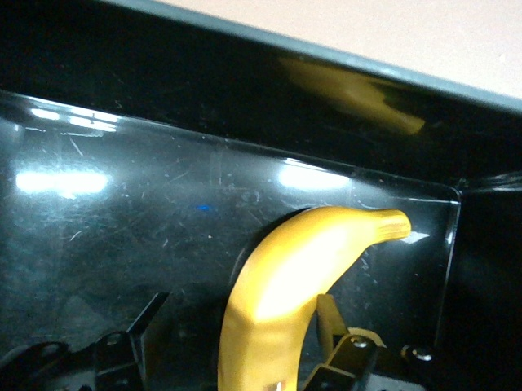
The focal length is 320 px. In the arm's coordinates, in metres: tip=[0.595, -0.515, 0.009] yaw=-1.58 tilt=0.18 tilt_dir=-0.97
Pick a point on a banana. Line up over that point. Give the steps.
Banana: at (296, 264)
Where the gripper would land: (243, 318)
Gap right in the image ≈ 0.022 m
Gap up in the image ≈ 0.032 m
Image right, in the arm's axes = (cos(yaw), sin(yaw)) = (cos(-1.58), sin(-1.58)) = (-0.009, -1.000)
Image up, in the arm's axes = (-sin(yaw), cos(yaw)) = (1.000, -0.009)
Move = gap right * image right + gap up * image up = 0.022 * (-0.009, -1.000) + 0.032 * (1.000, -0.009) = (0.032, -0.022) m
Goal = tip + move = (0.595, -0.515) + (0.032, -0.022) = (0.627, -0.537) m
Length of the move = sqrt(0.032^2 + (-0.022)^2) = 0.039 m
Already lined up (within 0.02 m)? 0.039 >= 0.02, so no
